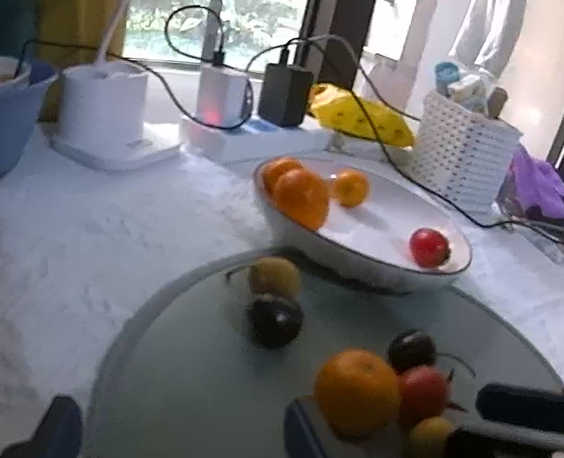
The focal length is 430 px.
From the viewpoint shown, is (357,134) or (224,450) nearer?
(224,450)

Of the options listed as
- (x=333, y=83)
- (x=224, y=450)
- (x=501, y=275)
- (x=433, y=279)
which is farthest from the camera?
(x=333, y=83)

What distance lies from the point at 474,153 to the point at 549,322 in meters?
0.196

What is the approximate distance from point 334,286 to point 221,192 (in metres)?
0.130

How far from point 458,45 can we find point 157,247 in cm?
183.3

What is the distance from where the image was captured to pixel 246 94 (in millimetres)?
429

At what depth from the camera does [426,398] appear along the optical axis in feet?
0.575

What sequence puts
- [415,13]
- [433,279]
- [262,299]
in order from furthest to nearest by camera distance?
[415,13], [433,279], [262,299]

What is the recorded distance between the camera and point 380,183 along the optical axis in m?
0.398

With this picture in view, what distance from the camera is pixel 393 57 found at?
7.171 ft

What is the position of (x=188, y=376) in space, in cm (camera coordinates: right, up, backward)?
(-4.0, -6.5, -17.7)

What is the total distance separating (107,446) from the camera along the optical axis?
13.5cm

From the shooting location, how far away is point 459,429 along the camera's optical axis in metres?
0.143

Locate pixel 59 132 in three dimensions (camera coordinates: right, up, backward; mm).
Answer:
(-190, 93, -340)

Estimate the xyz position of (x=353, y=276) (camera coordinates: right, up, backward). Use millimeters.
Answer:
(44, -28, -261)

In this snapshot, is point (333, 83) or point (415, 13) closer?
point (333, 83)

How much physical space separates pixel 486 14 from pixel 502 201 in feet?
4.626

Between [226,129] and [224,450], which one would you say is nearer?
[224,450]

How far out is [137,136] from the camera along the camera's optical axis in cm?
38.1

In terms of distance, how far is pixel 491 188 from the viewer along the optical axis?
1.595ft

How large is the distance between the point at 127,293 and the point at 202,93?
10.36 inches

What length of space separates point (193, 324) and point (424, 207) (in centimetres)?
25.4

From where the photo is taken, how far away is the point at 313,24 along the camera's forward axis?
558 mm
